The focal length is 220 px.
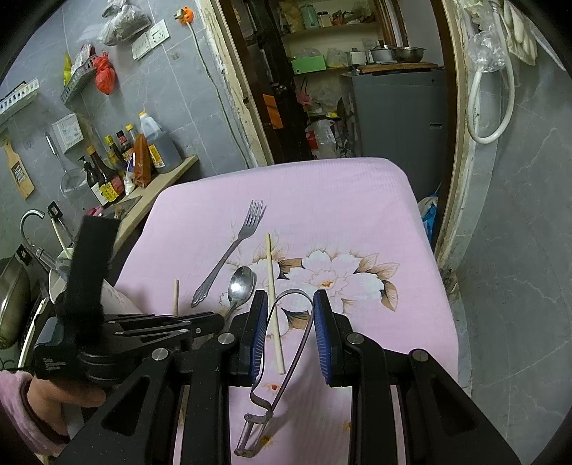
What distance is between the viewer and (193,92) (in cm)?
54.1

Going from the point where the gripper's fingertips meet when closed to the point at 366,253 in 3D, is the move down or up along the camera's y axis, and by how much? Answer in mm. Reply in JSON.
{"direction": "up", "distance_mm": 23}

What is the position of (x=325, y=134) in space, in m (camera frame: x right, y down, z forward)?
(0.269, -0.757, 1.407)

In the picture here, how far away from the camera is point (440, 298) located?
0.168 meters

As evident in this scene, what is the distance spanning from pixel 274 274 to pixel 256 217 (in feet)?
0.375

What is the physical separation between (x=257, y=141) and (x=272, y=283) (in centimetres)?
57.2

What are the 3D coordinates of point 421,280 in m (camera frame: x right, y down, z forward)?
(0.132, 0.038, 0.185)

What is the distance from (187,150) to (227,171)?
180 millimetres

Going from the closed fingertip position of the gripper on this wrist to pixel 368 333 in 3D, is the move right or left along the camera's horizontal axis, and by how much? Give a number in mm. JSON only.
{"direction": "right", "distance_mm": 68}

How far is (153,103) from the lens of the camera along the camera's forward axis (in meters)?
0.570

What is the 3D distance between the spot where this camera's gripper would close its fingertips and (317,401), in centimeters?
9.0

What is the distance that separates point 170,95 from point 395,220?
0.769 metres

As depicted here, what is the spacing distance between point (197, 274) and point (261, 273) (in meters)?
0.094

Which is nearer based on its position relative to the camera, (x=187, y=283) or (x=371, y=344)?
(x=371, y=344)

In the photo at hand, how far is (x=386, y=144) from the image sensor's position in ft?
2.930

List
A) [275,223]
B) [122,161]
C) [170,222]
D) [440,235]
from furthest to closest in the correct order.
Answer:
[440,235] → [122,161] → [170,222] → [275,223]

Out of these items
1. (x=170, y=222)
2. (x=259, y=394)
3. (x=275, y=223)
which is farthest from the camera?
(x=170, y=222)

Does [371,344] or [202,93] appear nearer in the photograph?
[371,344]

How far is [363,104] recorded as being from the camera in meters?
0.776

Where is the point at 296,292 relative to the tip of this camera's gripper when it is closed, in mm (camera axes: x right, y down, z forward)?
(8, 16, 93)

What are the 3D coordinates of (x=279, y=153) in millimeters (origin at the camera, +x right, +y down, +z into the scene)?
(-33, -344, 810)

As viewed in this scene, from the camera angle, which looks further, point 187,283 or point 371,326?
point 187,283

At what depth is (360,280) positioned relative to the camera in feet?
0.691

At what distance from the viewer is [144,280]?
0.956 feet

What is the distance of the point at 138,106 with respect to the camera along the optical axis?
1.884 feet

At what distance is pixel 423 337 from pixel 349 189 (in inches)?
9.08

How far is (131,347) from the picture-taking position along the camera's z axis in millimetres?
94
